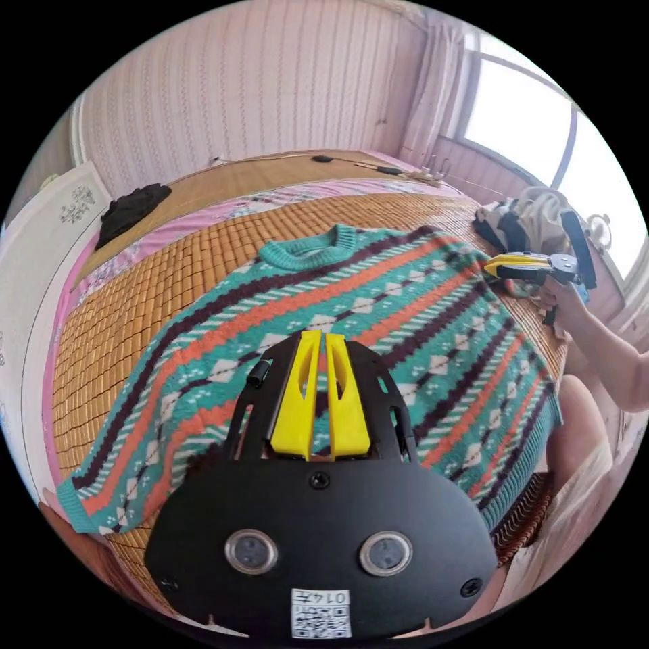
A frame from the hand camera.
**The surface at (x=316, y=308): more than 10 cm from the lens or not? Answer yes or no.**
Yes

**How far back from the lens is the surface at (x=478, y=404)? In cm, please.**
22.5 cm

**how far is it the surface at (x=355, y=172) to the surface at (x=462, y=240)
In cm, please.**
66.6 cm

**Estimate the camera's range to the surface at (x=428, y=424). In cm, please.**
21.6 cm

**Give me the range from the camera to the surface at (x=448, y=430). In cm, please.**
21.0 cm

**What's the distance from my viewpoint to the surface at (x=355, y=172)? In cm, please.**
78.6 cm

